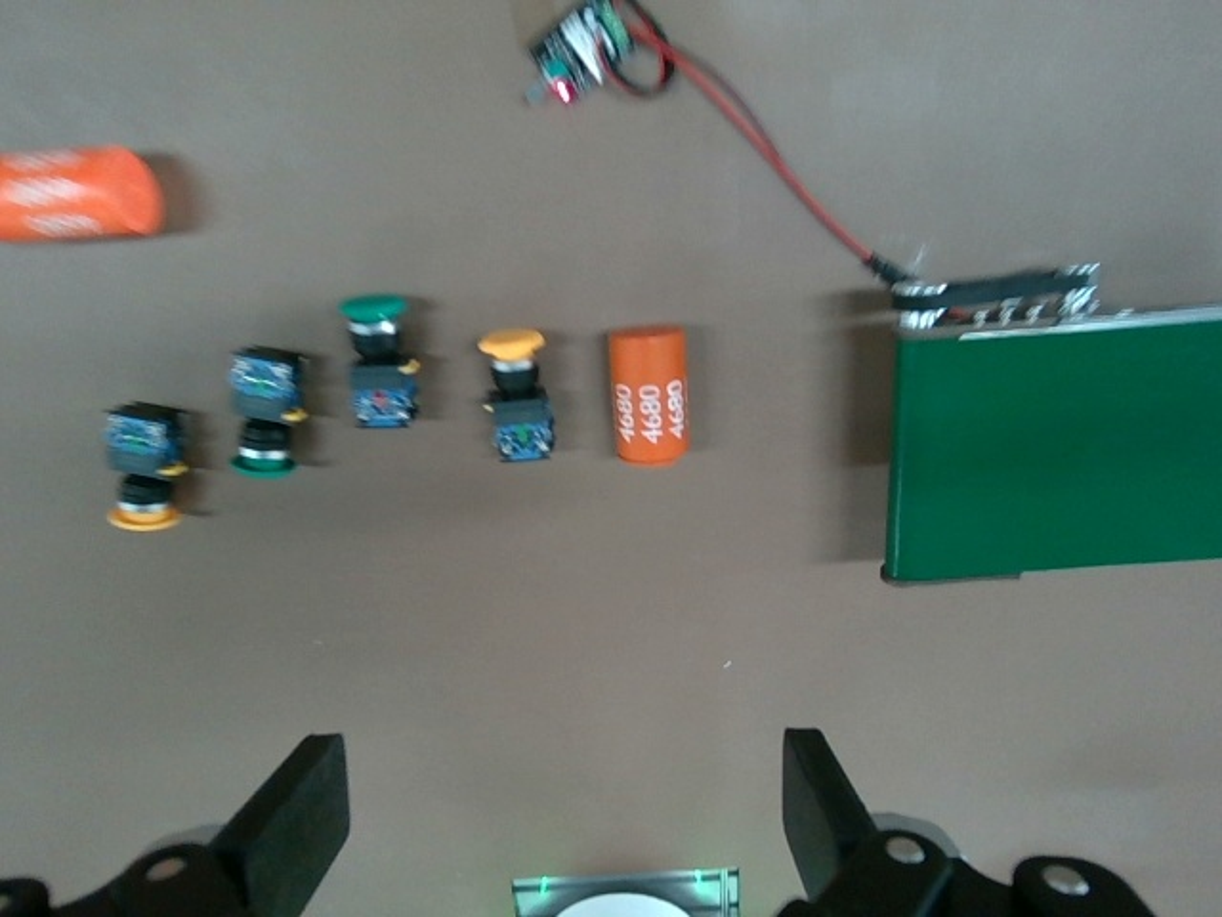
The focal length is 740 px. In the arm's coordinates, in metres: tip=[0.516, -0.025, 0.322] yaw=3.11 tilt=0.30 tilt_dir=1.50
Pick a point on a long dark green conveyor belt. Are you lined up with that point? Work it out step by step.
Long dark green conveyor belt: at (1060, 451)
Where the gripper would land: (605, 368)
Offset right in the image: about 0.261 m
Offset up in the image: about -0.034 m
Image right, in the arm's axes = (cos(yaw), sin(yaw)) = (cos(3.11), sin(3.11)) = (-1.000, 0.032)
Image up, in the arm's axes = (-sin(yaw), cos(yaw)) = (-0.032, -1.000)
Move = offset right * image right + offset up * image up = 0.261 * (-1.000, 0.032) + (-0.034) * (-0.032, -1.000) = (-0.260, 0.042) m
Goal = tip + move = (0.516, -0.025) + (-0.260, 0.042) = (0.256, 0.017) m
Length of the move = sqrt((-0.260)^2 + 0.042^2) = 0.263 m
Lined up (within 0.02 m)? 0.263 >= 0.02, so no
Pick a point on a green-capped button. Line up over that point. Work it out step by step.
Green-capped button: at (379, 360)
Where the gripper would land: (605, 368)
Offset right in the image: about -0.137 m
Offset up in the image: about 0.015 m
Image right, in the arm's axes = (cos(yaw), sin(yaw)) = (cos(3.11), sin(3.11)) = (-1.000, 0.032)
Image up, in the arm's axes = (-sin(yaw), cos(yaw)) = (-0.032, -1.000)
Move = offset right * image right + offset up * image up = -0.137 * (-1.000, 0.032) + 0.015 * (-0.032, -1.000) = (0.137, -0.019) m
Goal = tip + move = (0.516, -0.025) + (0.137, -0.019) = (0.653, -0.044) m
Length of the move = sqrt(0.137^2 + (-0.019)^2) = 0.138 m
Lined up already (within 0.02 m)? 0.138 >= 0.02, so no
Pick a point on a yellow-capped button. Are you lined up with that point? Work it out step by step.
Yellow-capped button: at (516, 394)
Where the gripper would land: (605, 368)
Offset right in the image: about -0.054 m
Offset up in the image: about -0.008 m
Image right, in the arm's axes = (cos(yaw), sin(yaw)) = (cos(3.11), sin(3.11)) = (-1.000, 0.032)
Image up, in the arm's axes = (-sin(yaw), cos(yaw)) = (-0.032, -1.000)
Move = offset right * image right + offset up * image up = -0.054 * (-1.000, 0.032) + (-0.008) * (-0.032, -1.000) = (0.054, 0.006) m
Goal = tip + move = (0.516, -0.025) + (0.054, 0.006) = (0.570, -0.019) m
Length of the move = sqrt(0.054^2 + 0.006^2) = 0.054 m
Lined up (within 0.02 m)? 0.054 >= 0.02, so no
